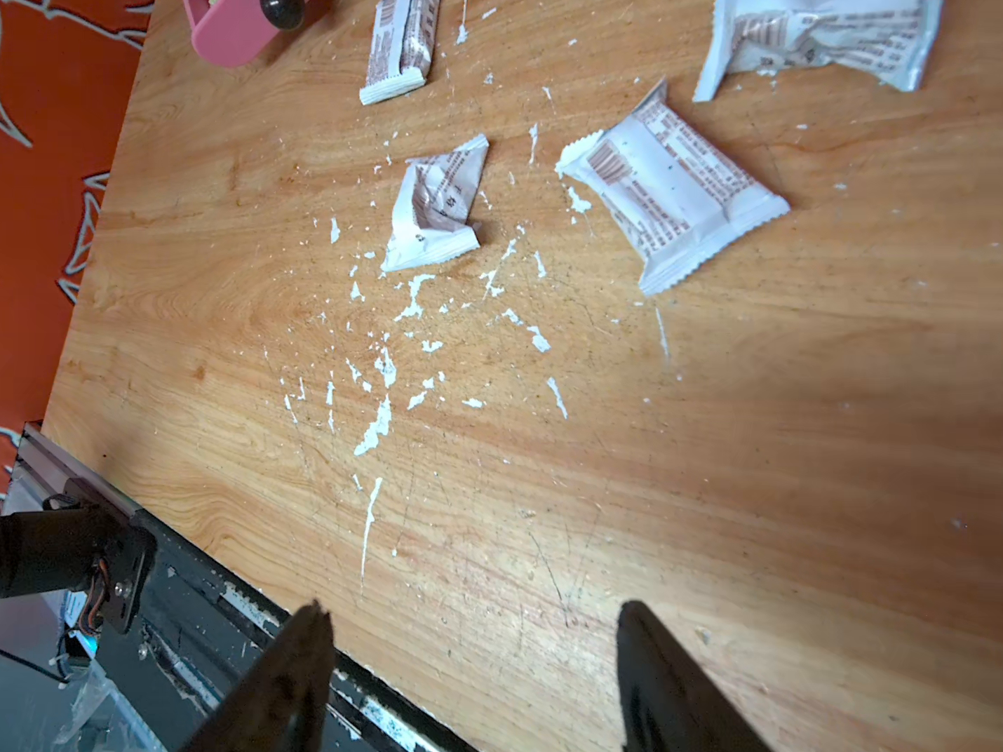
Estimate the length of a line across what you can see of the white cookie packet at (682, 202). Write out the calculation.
Physical span ≈ 6.5 cm
Endpoints: (623, 120), (718, 252)
Span in the image = √((718 - 623)² + (252 - 120)²) = 163 px
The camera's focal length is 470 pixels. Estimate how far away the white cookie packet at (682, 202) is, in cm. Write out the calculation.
Depth = focal length × physical span / span in the image = 470 × 6.5 / 163 = 18.7 cm
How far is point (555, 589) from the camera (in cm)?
19.9
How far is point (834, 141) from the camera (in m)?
0.172
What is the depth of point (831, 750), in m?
0.144
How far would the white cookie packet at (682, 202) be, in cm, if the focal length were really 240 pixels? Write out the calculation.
Depth = focal length × physical span / span in the image = 240 × 6.5 / 163 = 9.6 cm
